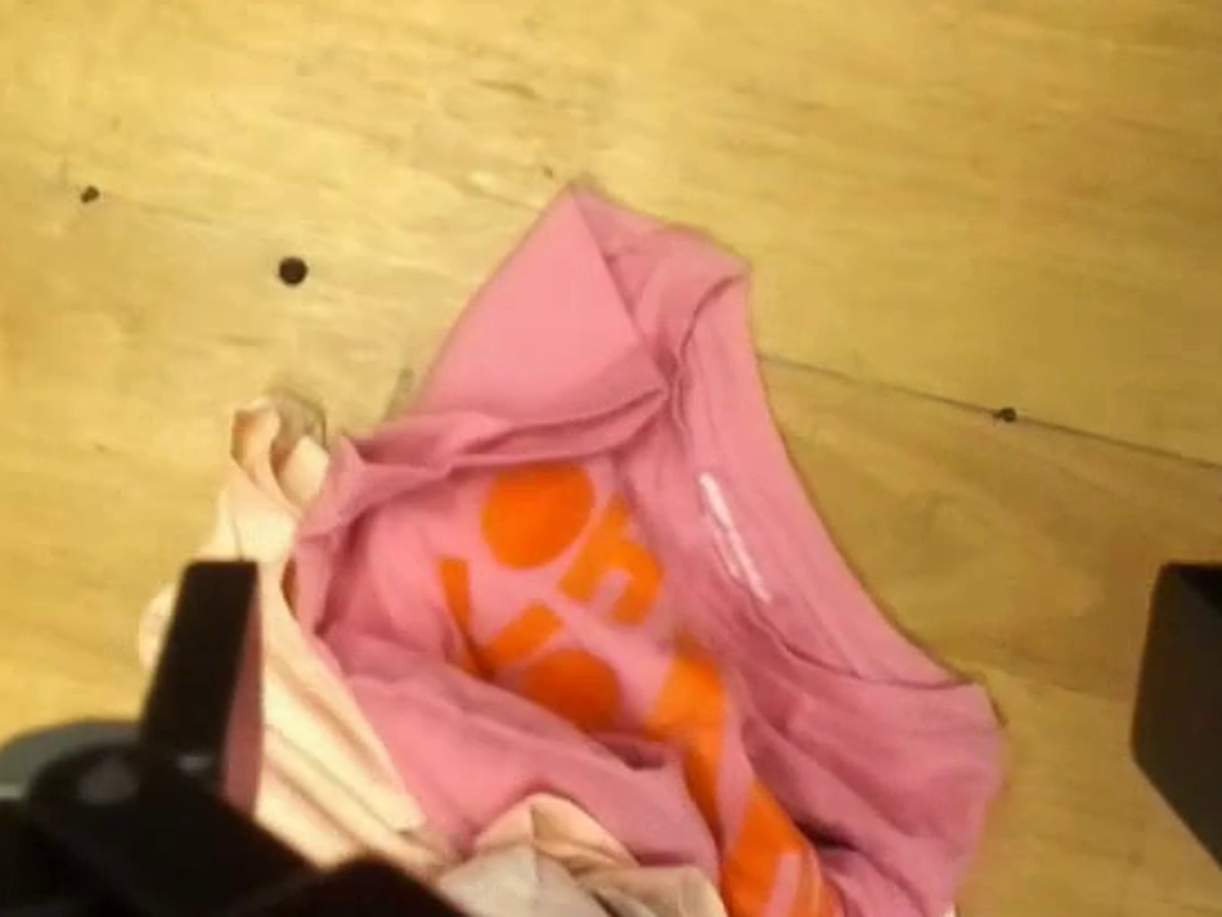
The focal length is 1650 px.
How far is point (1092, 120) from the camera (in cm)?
49.0
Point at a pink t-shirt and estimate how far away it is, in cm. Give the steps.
Pixel: (596, 621)
Edges: (405, 778), (830, 540)
Size in the image = √((830 - 405)² + (778 - 540)²) = 487 px
Actual size ≈ 14.7 cm
Distance from the camera = focal length × actual size / size in the image = 1650 × 14.7 / 487 = 49.8 cm
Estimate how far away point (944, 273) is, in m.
0.49
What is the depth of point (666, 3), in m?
0.51
